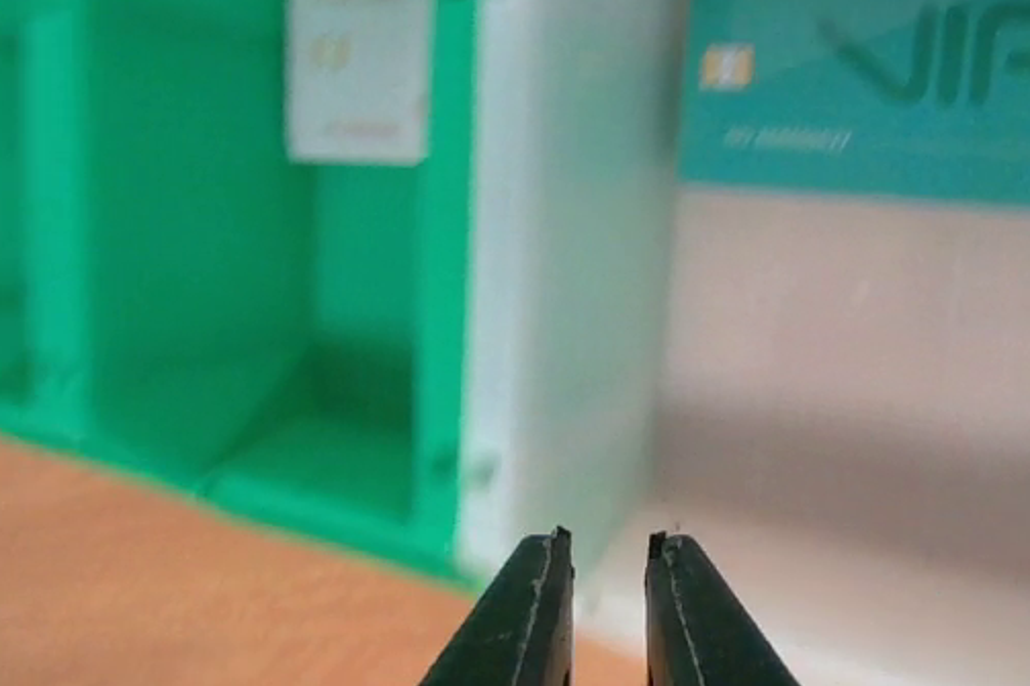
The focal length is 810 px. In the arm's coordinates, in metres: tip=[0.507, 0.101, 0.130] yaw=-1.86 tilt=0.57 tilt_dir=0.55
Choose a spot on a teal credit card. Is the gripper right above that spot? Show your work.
Teal credit card: at (924, 56)
Where the gripper would land: (809, 394)
Gap right in the image: about 0.027 m
Gap up in the image: about 0.076 m
Image right, in the arm's axes = (cos(yaw), sin(yaw)) = (cos(-1.86), sin(-1.86)) = (-0.285, -0.958)
Image up, in the arm's axes = (-sin(yaw), cos(yaw)) = (0.958, -0.285)
Move = gap right * image right + gap up * image up = 0.027 * (-0.285, -0.958) + 0.076 * (0.958, -0.285) = (0.065, -0.048) m
Goal = tip + move = (0.507, 0.101) + (0.065, -0.048) = (0.572, 0.053) m
Distance to move = sqrt(0.065^2 + (-0.048)^2) = 0.081 m
Lined up (within 0.02 m)? 0.081 >= 0.02, so no
